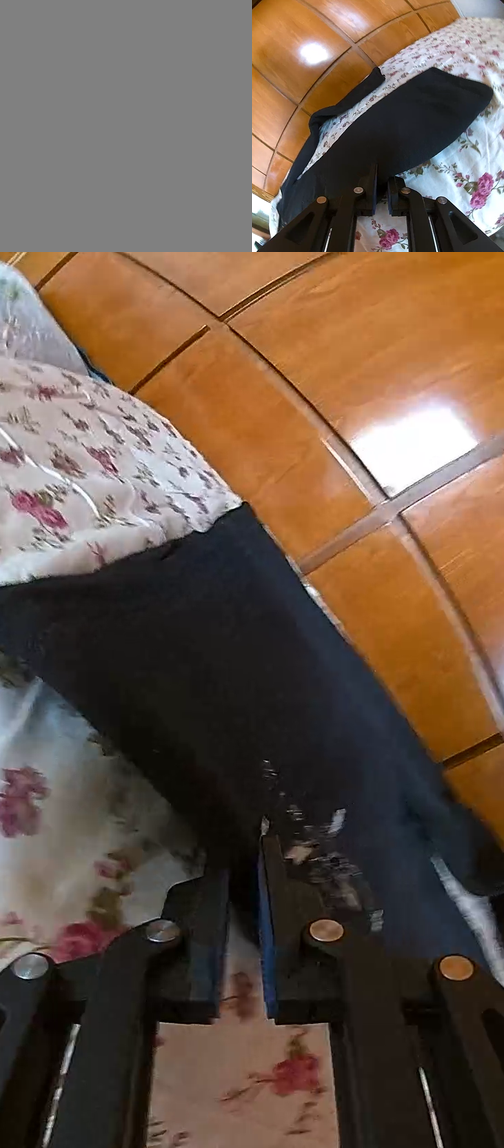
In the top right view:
| real distance the point at [425, 160] to the pants located at [411, 123] (centimeters) | 4.7 |
| measured depth of the pants located at [411, 123] (centimeters) | 13.3 |
| nearest pick (the point at [479, 100], the point at [438, 83]) | point at [479, 100] |
| the point at [442, 195] range from camera (centimeters) | 7.7 |
| the point at [392, 46] to the point at [382, 92] depth separation (centimeters) | 19.7 |
| the point at [425, 160] depth (from camera) (centimeters) | 10.3 |
| distance camera to the point at [390, 72] (centimeters) | 34.8 |
